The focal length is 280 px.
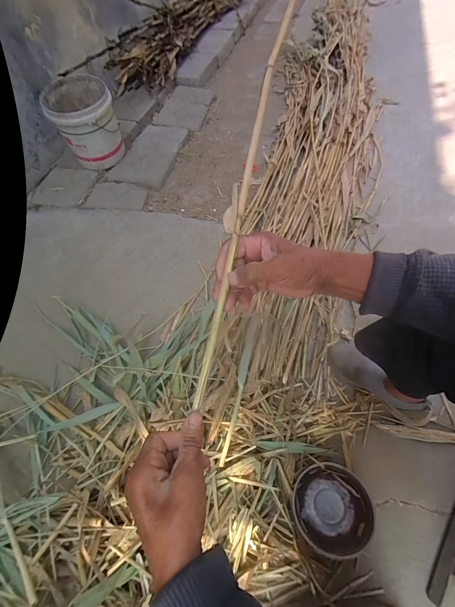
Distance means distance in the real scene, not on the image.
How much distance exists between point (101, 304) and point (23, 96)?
1007 mm

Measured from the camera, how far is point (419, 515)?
2.022 feet

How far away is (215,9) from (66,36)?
132.3cm

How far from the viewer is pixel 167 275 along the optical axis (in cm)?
101.5

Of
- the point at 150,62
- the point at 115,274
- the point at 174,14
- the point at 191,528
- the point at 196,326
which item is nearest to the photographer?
the point at 191,528

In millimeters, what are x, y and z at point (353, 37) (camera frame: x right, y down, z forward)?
(688, -1456, 1539)

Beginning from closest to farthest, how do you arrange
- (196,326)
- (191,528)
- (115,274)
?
(191,528) < (196,326) < (115,274)

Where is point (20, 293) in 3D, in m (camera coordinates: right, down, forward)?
(-0.698, -0.032, 0.949)

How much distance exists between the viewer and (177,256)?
1054 mm

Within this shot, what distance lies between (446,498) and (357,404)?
0.249 meters

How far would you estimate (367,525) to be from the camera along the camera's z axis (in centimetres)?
57.7

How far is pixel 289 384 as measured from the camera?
77.0 cm

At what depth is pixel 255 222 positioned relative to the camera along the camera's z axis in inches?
42.90

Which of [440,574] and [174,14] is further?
[174,14]

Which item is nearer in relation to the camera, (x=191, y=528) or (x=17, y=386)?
(x=191, y=528)

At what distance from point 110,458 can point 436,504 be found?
2.481 ft

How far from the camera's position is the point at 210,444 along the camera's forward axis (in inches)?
25.49

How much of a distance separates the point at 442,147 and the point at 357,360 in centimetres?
110.2

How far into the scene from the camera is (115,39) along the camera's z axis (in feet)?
5.158

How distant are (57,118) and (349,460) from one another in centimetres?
153.7

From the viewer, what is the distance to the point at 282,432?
2.281ft

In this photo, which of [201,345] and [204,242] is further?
[204,242]

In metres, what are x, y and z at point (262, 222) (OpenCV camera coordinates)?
(0.137, -0.319, 1.110)
